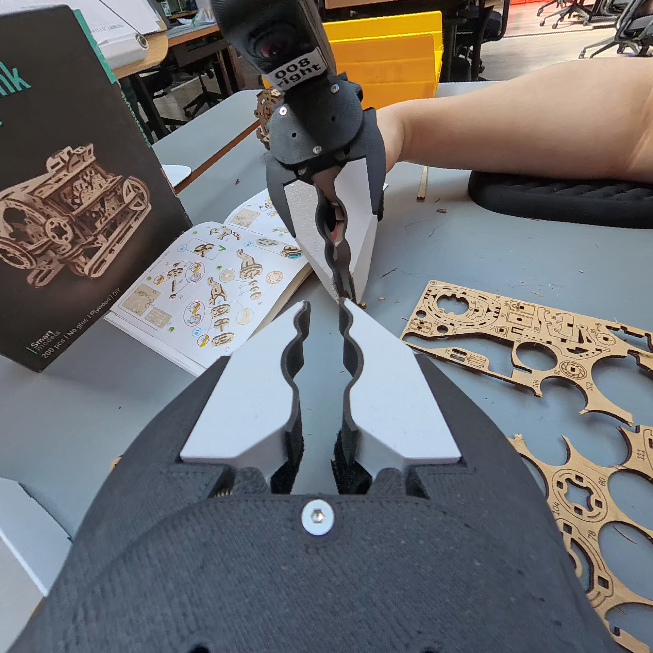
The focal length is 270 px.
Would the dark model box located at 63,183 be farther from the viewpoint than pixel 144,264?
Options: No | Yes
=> No
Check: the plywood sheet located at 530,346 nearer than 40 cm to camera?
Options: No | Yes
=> Yes
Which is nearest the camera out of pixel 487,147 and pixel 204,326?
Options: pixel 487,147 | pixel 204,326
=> pixel 204,326
